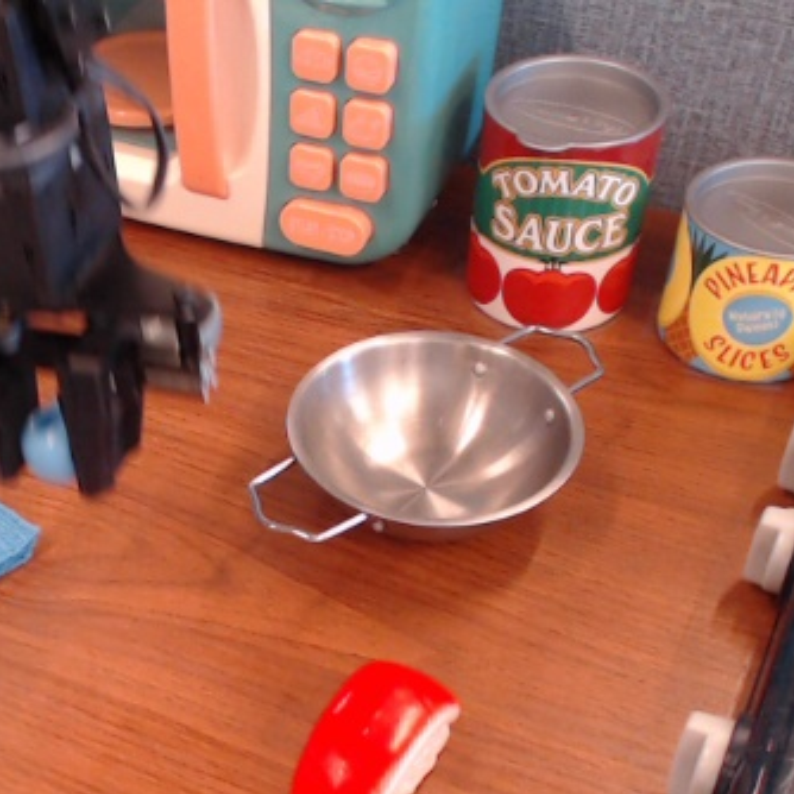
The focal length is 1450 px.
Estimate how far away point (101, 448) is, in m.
0.41
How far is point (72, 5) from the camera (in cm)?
34.2
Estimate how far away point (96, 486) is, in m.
0.42
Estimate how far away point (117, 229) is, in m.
0.41
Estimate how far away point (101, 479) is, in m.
0.42
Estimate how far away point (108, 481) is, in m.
0.42
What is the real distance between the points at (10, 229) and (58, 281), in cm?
1.8
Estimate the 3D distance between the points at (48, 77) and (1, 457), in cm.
11.8
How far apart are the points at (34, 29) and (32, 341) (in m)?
0.09
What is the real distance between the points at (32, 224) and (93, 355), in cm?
3.9
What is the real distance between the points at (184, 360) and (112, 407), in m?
0.02
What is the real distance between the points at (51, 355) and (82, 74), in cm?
8.0
